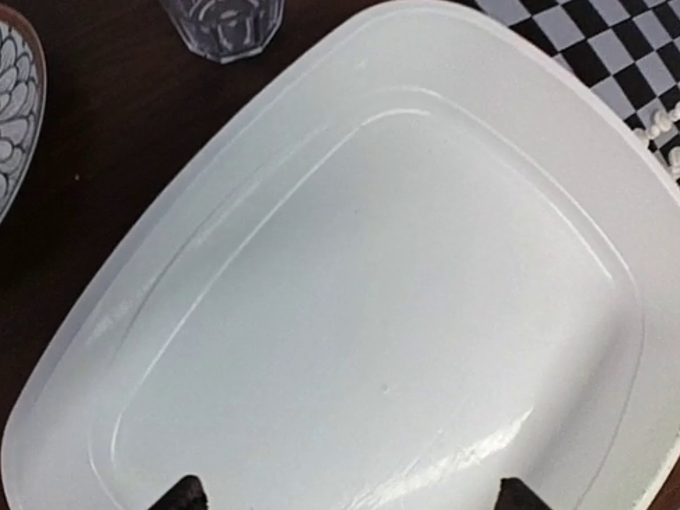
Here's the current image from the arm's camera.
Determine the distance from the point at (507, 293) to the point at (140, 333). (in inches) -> I get 8.4 in.
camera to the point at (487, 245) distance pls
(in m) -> Its depth is about 0.273 m.
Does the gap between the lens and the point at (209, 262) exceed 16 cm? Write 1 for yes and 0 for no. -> 1
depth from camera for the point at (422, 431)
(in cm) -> 25.7 cm, roughly.
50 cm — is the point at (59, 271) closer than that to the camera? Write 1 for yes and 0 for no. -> 1
